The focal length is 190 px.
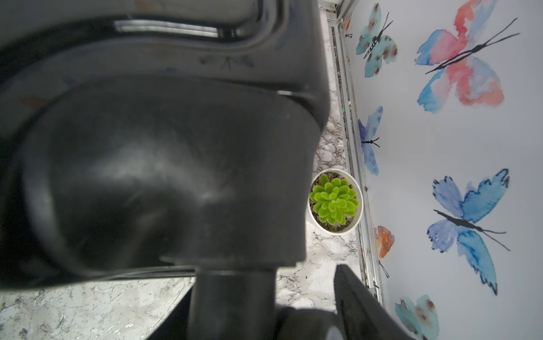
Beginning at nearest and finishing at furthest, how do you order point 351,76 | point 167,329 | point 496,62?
point 167,329
point 496,62
point 351,76

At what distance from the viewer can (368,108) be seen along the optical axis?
44.7 centimetres

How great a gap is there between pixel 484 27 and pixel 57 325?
2.164 ft

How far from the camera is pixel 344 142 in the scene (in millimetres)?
418

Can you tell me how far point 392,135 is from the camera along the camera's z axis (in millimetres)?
385

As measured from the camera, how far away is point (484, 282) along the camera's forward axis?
245 millimetres

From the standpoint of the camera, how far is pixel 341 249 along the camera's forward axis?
0.360 meters

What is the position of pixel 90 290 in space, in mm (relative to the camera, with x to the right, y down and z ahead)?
(-254, 157, 263)

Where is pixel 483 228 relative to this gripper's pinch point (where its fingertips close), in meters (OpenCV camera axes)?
(0.272, 0.022, 0.150)

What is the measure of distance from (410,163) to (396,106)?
0.109 metres

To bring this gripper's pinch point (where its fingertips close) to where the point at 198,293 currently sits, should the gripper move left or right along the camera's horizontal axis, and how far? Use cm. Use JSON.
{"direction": "left", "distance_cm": 2.2}

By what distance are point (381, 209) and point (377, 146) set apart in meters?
0.128

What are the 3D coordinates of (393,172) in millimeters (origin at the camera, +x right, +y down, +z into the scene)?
(242, 8, 382)

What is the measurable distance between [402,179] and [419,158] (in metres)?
0.048

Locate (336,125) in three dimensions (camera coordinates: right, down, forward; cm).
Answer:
(13.7, -8.7, 41.2)

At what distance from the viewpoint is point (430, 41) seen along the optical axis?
1.014 ft

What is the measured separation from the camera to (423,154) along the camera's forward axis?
0.322m

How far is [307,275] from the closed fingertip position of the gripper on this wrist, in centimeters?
27.9

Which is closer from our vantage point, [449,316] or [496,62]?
[496,62]

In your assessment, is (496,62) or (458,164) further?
(458,164)

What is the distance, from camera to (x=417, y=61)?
330 mm

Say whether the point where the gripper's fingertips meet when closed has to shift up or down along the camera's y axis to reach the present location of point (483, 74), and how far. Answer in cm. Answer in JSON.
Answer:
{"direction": "up", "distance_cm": 16.3}

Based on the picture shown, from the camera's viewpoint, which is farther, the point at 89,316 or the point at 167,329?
the point at 89,316

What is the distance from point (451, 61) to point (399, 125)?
0.114m

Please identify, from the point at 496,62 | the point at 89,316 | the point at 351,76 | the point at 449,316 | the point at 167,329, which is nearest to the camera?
the point at 167,329

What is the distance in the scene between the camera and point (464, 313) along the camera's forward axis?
0.876 feet

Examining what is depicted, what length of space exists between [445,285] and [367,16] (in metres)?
0.524
